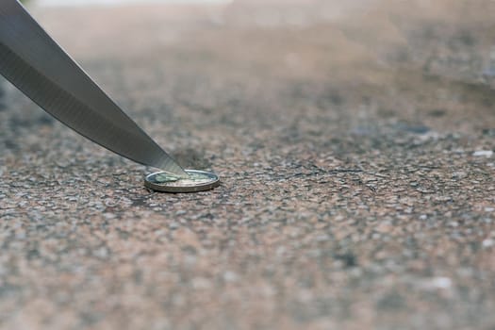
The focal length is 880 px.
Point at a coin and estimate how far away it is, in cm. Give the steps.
Location: (182, 183)
Opposite edges: (144, 182), (219, 181)
Apparent span = sqrt((219 - 144)^2 + (182 - 181)^2) = 75 px
True span ≈ 2.5 cm
Depth = focal length * true span / apparent span = 880 * 2.5 / 75 = 29.3 cm
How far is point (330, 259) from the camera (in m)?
0.244
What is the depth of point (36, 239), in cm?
25.9
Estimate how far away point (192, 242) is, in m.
0.255
